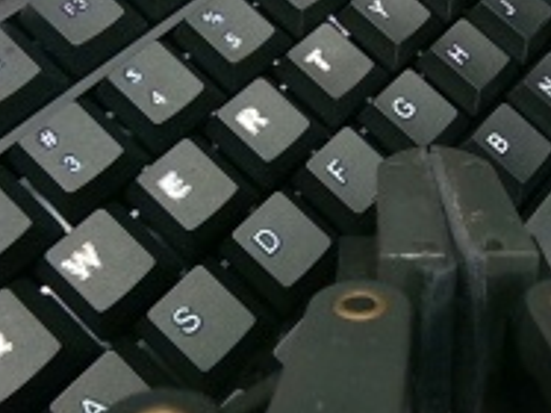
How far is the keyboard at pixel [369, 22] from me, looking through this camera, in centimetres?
Close to 13.1 centimetres.
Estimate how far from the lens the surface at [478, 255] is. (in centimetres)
It's 7.2 centimetres away.
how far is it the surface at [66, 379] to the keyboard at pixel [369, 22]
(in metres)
0.087 metres
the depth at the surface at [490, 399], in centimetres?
7.6 centimetres from the camera.
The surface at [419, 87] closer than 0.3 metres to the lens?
Yes
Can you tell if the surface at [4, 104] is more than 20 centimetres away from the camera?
No
